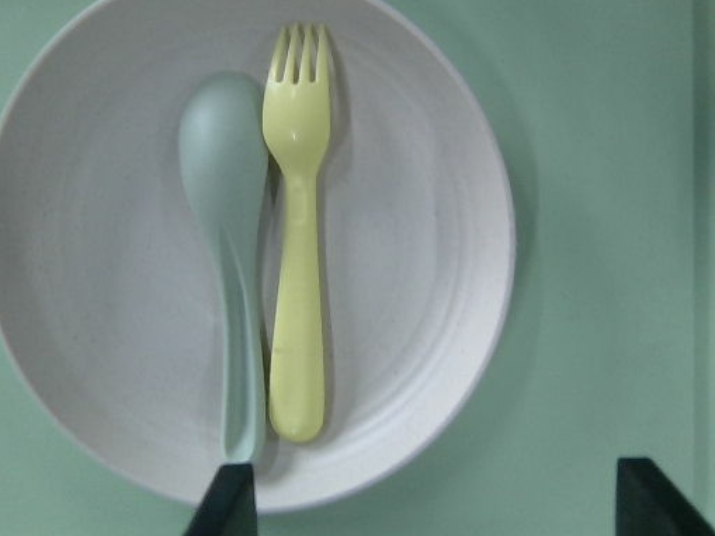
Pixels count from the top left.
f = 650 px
1. Which is closest to the camera between point (240, 219) and point (247, 477)?
point (247, 477)
2. Tell me the distance between point (42, 69) and point (240, 219). Roughly is fine.
89 millimetres
3. What's the range from the camera to point (259, 108)? Roughly is fine.
248 millimetres
4. Figure out whether point (42, 69) or point (16, 421) is nearer the camera.
point (42, 69)
5. Point (245, 497) — depth? Roughly is fine.
140 millimetres
6. Please give distance of point (259, 108) from point (245, 497). Roughly is fine.
154 millimetres
7. how far away is point (170, 333) from the camera in this shot
Roughly is fine.
270 millimetres
